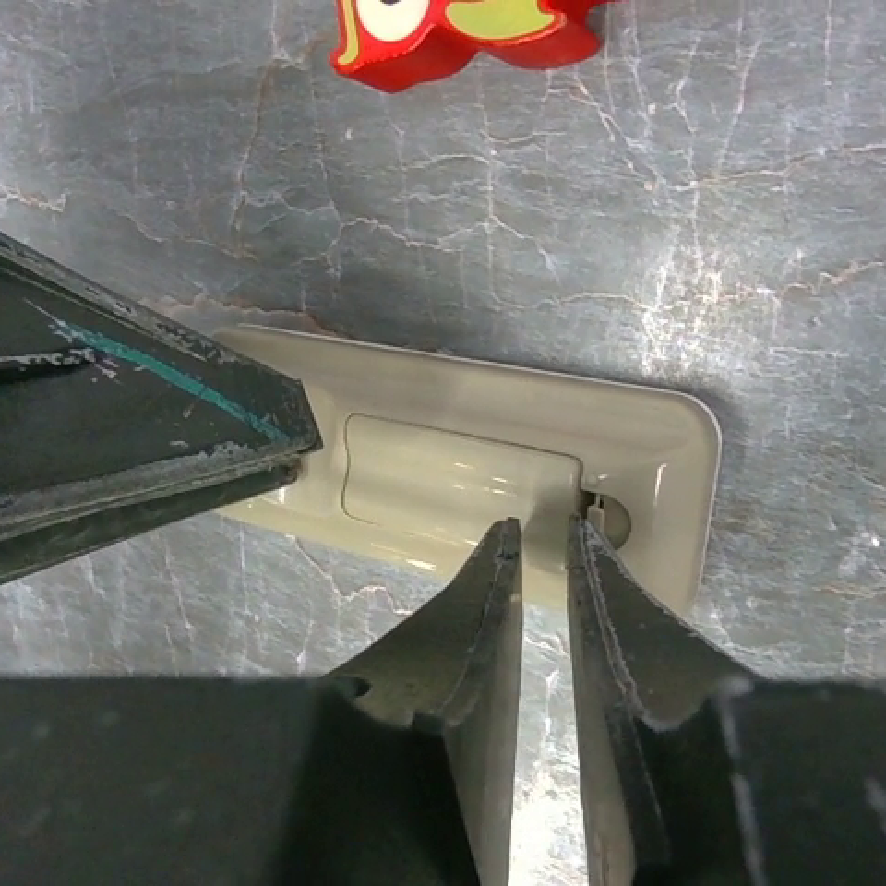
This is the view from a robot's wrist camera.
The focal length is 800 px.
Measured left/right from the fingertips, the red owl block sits 2.6 cm to the left.
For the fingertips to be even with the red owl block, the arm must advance 8.1 cm.
